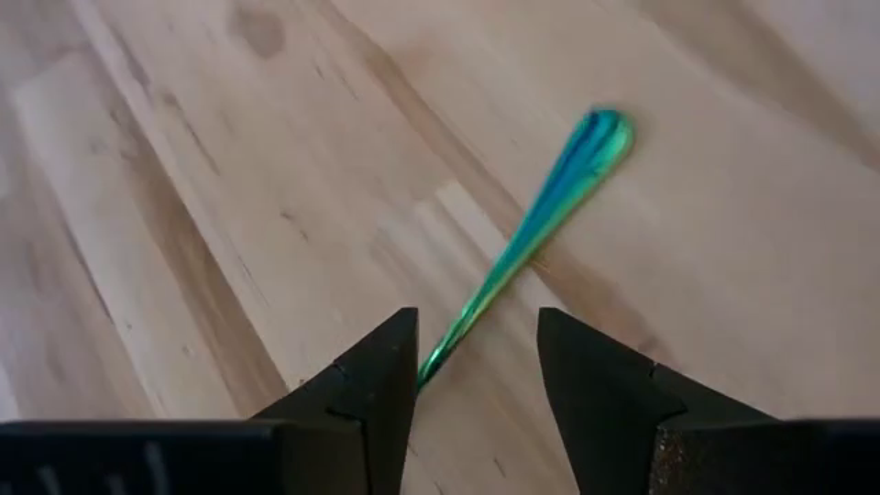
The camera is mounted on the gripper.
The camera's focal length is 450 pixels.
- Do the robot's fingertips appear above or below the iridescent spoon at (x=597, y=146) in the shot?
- Below.
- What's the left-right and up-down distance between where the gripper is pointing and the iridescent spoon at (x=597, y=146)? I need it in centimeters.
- Right 4.1 cm; up 3.8 cm.
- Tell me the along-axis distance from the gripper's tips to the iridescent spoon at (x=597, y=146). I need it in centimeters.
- Roughly 5.5 cm.
